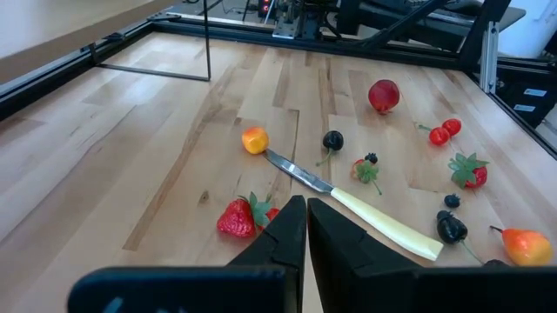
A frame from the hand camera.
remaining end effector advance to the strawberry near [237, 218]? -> 107 millimeters.
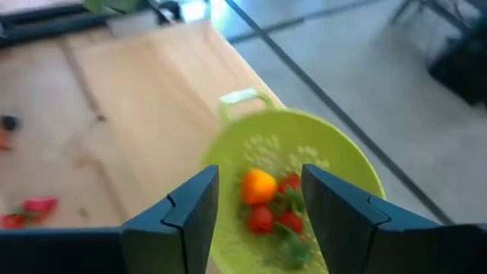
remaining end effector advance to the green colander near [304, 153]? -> 129 millimeters.
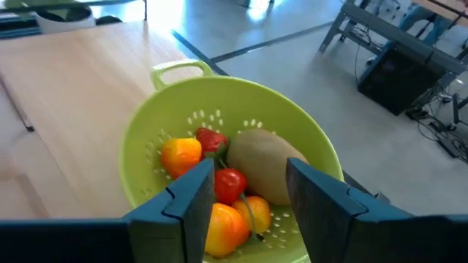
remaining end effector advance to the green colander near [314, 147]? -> 81 millimeters.
